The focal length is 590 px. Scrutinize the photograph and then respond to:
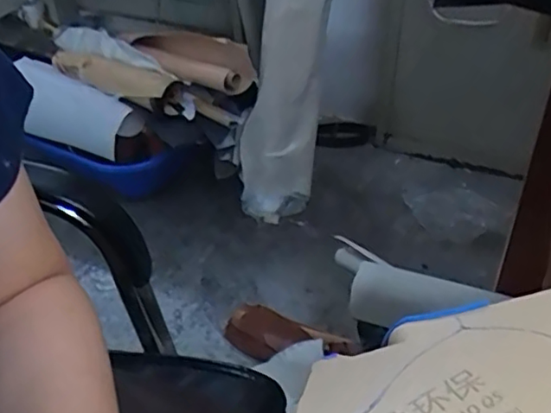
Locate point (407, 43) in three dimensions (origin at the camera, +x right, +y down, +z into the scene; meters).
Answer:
(0.318, -0.392, 1.420)

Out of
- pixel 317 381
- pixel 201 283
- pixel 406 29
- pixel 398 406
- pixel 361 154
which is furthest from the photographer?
pixel 361 154

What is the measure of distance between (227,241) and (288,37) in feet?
1.554

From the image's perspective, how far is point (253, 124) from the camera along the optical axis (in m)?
1.356

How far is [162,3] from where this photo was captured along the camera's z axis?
1.925m

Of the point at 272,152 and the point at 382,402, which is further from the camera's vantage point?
the point at 272,152

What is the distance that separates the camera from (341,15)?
4.951 ft

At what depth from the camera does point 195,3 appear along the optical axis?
1.840m

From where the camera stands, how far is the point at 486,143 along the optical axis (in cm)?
138.7

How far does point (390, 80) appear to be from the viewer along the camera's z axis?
1.506m

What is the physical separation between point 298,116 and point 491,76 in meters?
0.422

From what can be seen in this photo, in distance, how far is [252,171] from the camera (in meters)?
1.367

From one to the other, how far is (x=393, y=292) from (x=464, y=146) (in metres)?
0.719

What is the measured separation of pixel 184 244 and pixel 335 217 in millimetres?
381

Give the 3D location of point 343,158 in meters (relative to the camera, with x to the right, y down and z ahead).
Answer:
(0.183, -0.128, 1.580)

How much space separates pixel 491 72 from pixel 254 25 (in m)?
0.713

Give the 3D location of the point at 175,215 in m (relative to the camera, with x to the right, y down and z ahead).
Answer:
(-0.230, 0.021, 1.354)

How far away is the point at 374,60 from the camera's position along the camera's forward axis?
1502mm

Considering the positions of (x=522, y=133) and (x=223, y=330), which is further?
(x=522, y=133)

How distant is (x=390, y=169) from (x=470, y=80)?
1.036ft

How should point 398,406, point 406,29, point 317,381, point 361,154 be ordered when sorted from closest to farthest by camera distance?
point 398,406 < point 317,381 < point 406,29 < point 361,154

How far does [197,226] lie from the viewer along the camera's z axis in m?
1.367

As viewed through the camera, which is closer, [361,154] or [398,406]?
[398,406]
